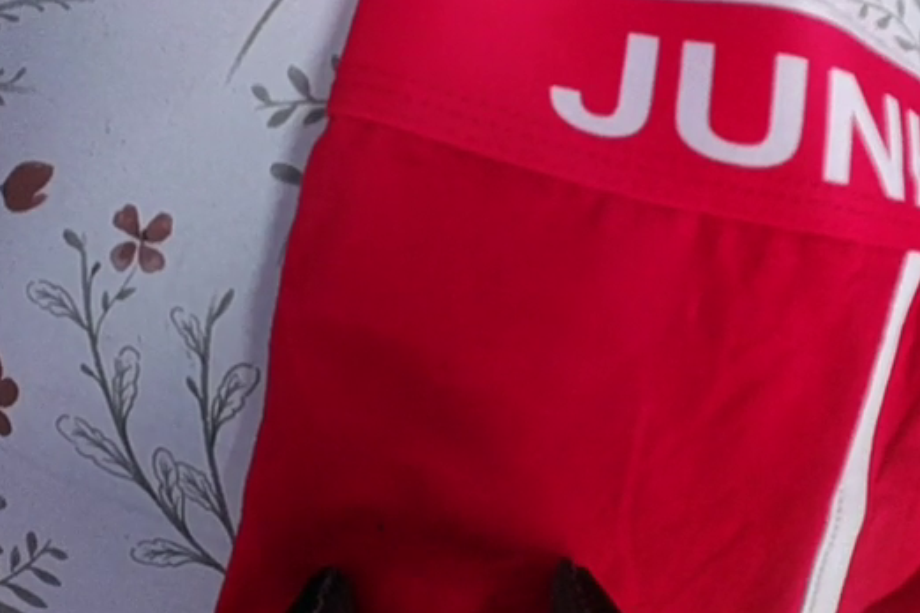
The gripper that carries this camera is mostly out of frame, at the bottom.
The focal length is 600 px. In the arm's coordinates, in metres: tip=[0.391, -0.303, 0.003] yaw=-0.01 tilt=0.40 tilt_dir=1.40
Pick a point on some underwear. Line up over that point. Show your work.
Underwear: pixel (649, 300)
Going straight down, the gripper lands at: (451, 591)
Gap right in the image ≈ 0.030 m
Gap up in the image ≈ 0.050 m
Image right, in the arm's axes = (cos(yaw), sin(yaw)) = (cos(-0.01), sin(-0.01)) = (1.000, -0.010)
Image up, in the arm's axes = (-sin(yaw), cos(yaw)) = (0.010, 1.000)
Move = gap right · image right + gap up · image up = 0.030 · (1.000, -0.010) + 0.050 · (0.010, 1.000) = (0.030, 0.050) m
New position = tip + move = (0.391, -0.303) + (0.030, 0.050) = (0.421, -0.253) m
Length of the move = √(0.030² + 0.050²) = 0.058 m
Already lined up (within 0.02 m)? 0.058 ≥ 0.02, so no
